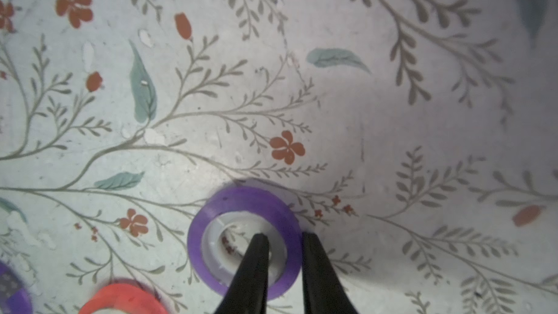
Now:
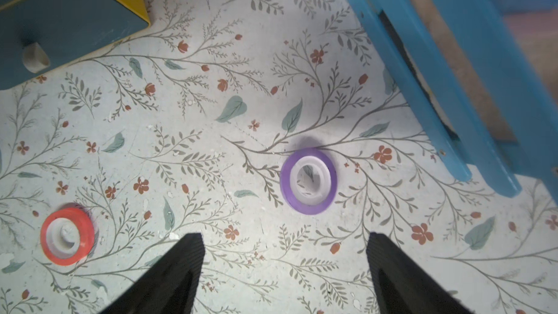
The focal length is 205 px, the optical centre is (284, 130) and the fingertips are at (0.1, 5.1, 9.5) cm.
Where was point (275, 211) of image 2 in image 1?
[404, 113]
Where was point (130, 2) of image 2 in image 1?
out of view
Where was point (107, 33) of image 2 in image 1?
out of view
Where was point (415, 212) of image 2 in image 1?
out of view
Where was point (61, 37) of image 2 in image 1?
out of view
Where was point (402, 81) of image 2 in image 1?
out of view
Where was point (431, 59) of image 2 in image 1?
out of view
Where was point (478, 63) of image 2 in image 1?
out of view
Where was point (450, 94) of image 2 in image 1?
out of view
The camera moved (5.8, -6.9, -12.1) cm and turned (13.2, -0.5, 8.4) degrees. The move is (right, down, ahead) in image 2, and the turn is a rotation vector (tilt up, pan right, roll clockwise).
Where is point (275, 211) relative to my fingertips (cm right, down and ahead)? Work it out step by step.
Same point in image 1: (404, 113)
Lens distortion: small
Without the rotation = (404, 113) rotated by (-13.2, 0.5, -8.4) degrees = (406, 143)
Parallax in x = 406 - 275 = 131 px
Pixels from centre = 406 - 284 = 122 px
Depth = (focal length · move right - pixels from centre · move ahead) / parallax = (205 · 5.8 - 122 · (-12.1)) / 131 = (1189 - (-1476.2)) / 131 = 2665.2 / 131 = 20.3 cm
Right of the camera ≈ -0.9 cm
Down from the camera ≈ 7.6 cm
Offset = (right, down, depth) - fingertips = (-0.9, 7.6, 20.3) - (0.1, 5.1, 9.5) = (-1.0, 2.5, 10.8) cm
Between the fingers? no
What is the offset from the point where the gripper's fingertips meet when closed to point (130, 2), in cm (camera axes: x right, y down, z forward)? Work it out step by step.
Same point in image 1: out of view, so can't triangulate
Estimated depth ≈ 18.2 cm
Right of the camera ≈ -13.8 cm
Down from the camera ≈ -10.5 cm
Offset = (right, down, depth) - fingertips = (-13.8, -10.5, 18.2) - (0.1, 5.1, 9.5) = (-13.9, -15.6, 8.7) cm
Between the fingers? no
